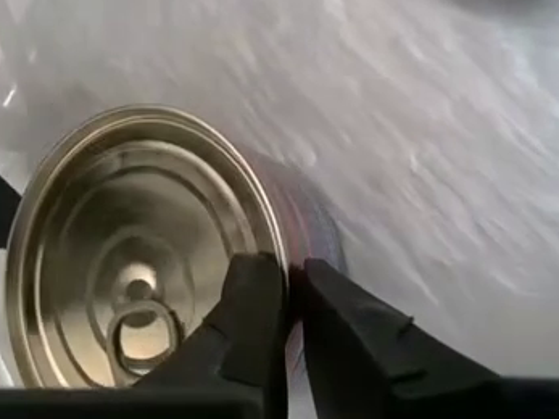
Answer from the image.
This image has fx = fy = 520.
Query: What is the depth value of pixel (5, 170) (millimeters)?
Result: It's about 205 mm away.
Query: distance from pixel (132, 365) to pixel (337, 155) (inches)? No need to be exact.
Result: My estimate is 3 in.
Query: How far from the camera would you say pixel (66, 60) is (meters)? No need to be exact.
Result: Estimated at 0.19 m.
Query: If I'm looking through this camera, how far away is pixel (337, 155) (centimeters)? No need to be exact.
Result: The depth is 14 cm.
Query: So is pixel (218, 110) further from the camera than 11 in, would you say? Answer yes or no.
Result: No
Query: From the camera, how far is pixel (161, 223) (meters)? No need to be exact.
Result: Roughly 0.12 m from the viewpoint.
